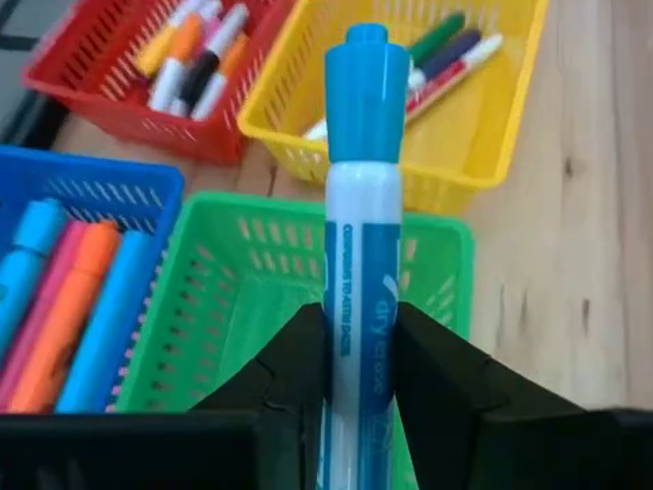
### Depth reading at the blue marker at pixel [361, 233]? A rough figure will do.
86 mm.

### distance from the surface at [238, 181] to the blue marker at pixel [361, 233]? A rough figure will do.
171 mm.

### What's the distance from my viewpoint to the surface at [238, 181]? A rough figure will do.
245 mm.

